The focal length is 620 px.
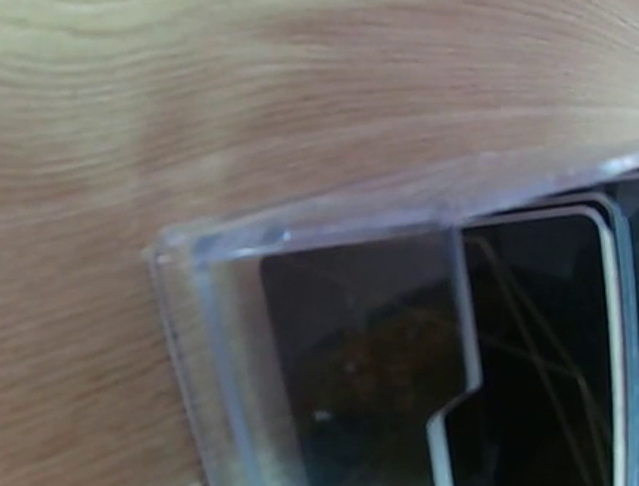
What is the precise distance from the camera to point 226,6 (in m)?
0.105

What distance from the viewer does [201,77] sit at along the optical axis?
102 millimetres

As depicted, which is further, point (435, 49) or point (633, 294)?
point (435, 49)

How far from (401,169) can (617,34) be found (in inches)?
6.39

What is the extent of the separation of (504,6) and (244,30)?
0.095 metres

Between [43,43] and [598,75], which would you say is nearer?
[43,43]

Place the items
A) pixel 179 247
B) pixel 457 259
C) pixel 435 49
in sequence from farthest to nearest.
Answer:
pixel 435 49
pixel 179 247
pixel 457 259

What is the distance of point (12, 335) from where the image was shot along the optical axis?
8.0cm

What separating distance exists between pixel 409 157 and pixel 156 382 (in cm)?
7.4

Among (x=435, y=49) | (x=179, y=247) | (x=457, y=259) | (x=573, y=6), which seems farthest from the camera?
(x=573, y=6)

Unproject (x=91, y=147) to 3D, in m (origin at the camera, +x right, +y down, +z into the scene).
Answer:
(-0.035, -0.015, 0.089)

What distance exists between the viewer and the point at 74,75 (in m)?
0.087

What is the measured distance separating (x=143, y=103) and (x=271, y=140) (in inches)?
1.02

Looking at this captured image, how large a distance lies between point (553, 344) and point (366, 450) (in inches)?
1.23

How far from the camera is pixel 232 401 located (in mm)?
104

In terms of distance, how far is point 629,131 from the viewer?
229 mm

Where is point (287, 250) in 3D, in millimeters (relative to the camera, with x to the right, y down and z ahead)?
(-5, 1, 95)

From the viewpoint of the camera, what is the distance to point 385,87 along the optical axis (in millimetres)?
132

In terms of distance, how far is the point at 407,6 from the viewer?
5.42 inches

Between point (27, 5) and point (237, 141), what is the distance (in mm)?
44

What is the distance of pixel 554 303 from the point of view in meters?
0.077

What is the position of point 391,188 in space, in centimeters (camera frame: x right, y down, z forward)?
(1.5, -1.2, 13.2)
